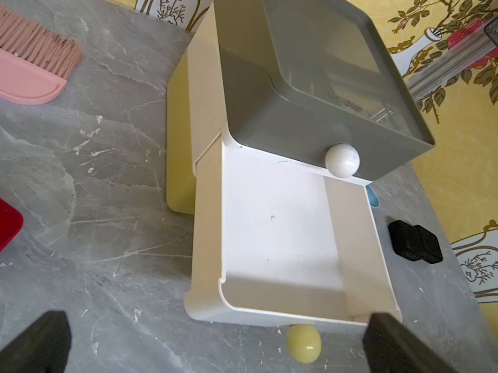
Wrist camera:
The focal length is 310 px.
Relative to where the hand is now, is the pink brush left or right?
That's left.
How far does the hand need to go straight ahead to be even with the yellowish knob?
That'd be 10.0 centimetres.
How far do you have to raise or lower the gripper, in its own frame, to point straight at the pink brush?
Go 2.0 centimetres up.
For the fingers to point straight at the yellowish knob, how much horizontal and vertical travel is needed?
Roughly 7.5 centimetres right and 15.6 centimetres down.
